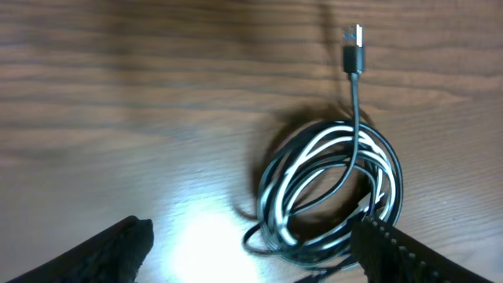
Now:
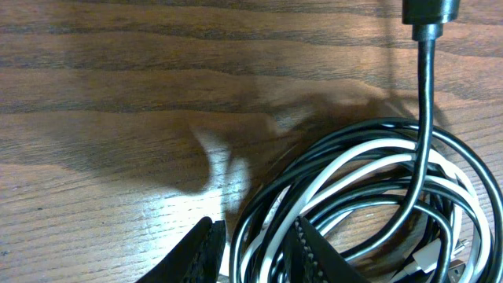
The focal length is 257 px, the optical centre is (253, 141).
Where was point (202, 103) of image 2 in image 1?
[239, 106]
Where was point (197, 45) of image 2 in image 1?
[238, 78]
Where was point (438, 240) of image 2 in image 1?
[369, 192]
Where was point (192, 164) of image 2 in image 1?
[231, 140]
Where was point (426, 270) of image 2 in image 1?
[364, 210]
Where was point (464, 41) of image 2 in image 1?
[375, 78]
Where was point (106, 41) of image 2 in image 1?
[196, 75]
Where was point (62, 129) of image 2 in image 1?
[169, 117]
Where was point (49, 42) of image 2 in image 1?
[171, 75]
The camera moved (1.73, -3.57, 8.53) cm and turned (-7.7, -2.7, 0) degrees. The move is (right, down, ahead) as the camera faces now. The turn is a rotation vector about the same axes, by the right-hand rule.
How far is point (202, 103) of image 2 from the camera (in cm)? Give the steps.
Match in image 1: (239, 106)
Lens distortion: small
Without the rotation = (239, 106) rotated by (7.7, 2.7, 0) degrees = (251, 70)
Disparity in x = 251 − 202 = 49 px
Pixels from centre = 251 − 253 = -2 px
Depth = (focal length × move right − pixels from centre × move ahead) ÷ disparity = (257 × 1.73 − (-2) × 8.53) ÷ 49 = (444.61 − (-17.06)) ÷ 49 = 461.67 ÷ 49 = 9.4 cm
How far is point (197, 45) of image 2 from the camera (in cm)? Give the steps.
Match in image 1: (238, 78)
Lens distortion: small
Without the rotation = (238, 78) rotated by (7.7, 2.7, 0) degrees = (250, 40)
Disparity in x = 250 − 197 = 53 px
Pixels from centre = 250 − 253 = -3 px
Depth = (focal length × move right − pixels from centre × move ahead) ÷ disparity = (257 × 1.73 − (-3) × 8.53) ÷ 53 = (444.61 − (-25.59)) ÷ 53 = 470.2 ÷ 53 = 8.9 cm
